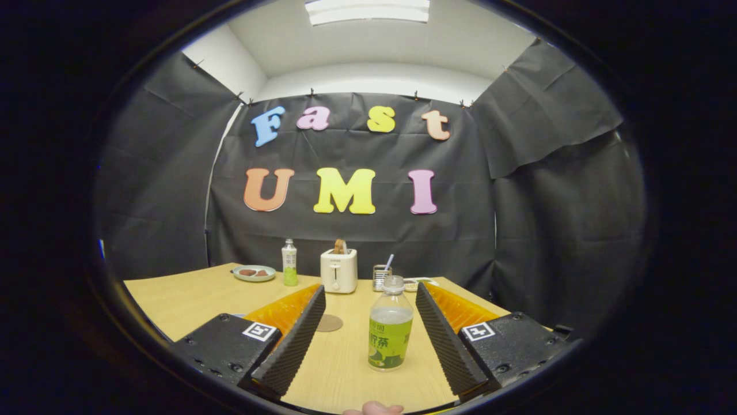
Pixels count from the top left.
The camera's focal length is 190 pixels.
Query: Which is closest to the camera between the white toaster at (338, 270) and the round brown coaster at (331, 322)?
Result: round brown coaster
Query: depth from camera for the small dish at (410, 285)
Give it in cm.
Result: 69.0
Query: What's the camera's distance to point (469, 229), in cm?
Result: 90.7
Query: Compared to point (403, 339), how much farther from the lens is the plate at (254, 272), in cm?
Result: 47.7
Query: Report the point-to-point distance between point (428, 195) and the small dish at (410, 285). Give it in cm.
Result: 55.6
Query: Depth of point (428, 195) from the viewer, in cm?
Result: 98.7
Query: how far away is point (264, 283) from the camera in this shot
Give it in cm.
Result: 60.8
